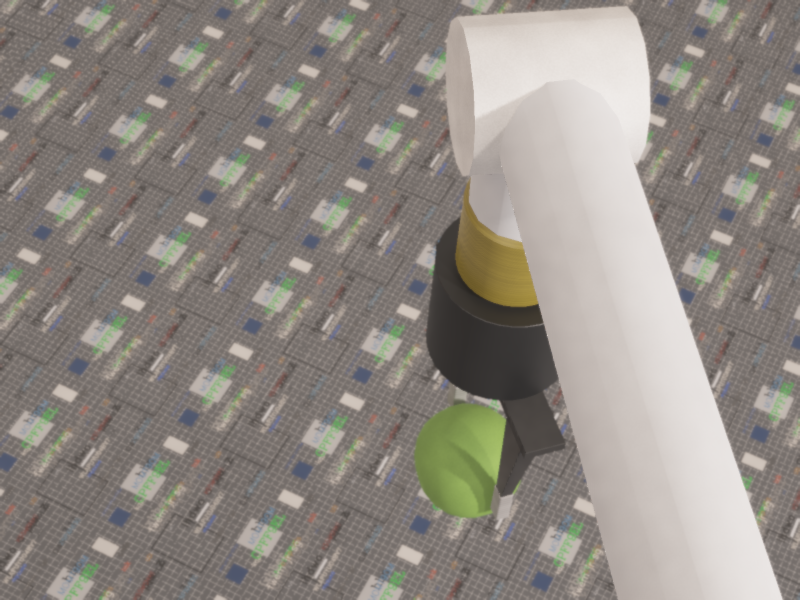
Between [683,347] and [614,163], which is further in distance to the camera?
[614,163]

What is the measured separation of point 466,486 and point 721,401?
1.223m

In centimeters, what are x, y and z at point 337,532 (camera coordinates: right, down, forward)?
(-7.1, 26.5, 197.2)

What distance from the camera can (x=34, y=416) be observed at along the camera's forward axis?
204.2cm

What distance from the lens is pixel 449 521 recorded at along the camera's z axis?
6.523 feet

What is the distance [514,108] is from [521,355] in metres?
0.164

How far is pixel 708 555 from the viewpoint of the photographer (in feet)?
1.795

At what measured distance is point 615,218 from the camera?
645 millimetres

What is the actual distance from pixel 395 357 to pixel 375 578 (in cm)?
30.4

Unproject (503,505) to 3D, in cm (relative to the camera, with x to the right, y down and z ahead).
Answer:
(5.6, 11.1, 93.3)

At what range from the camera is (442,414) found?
95.9 cm

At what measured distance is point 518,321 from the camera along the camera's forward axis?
0.805 m

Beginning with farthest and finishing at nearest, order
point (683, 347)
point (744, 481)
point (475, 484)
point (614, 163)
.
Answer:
point (744, 481) > point (475, 484) > point (614, 163) > point (683, 347)

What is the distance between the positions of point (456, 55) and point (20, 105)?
1.709 m

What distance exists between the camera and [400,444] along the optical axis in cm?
204.7

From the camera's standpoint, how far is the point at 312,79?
2.397 m

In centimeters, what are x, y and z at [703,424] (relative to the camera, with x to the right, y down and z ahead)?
(10.3, 4.2, 58.6)

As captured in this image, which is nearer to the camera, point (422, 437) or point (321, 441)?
point (422, 437)

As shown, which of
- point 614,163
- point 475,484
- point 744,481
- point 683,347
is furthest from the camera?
point 744,481

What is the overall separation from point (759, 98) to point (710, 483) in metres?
1.929

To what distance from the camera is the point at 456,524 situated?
1986 mm

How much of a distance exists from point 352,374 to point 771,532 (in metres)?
0.529

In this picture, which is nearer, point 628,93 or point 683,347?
point 683,347
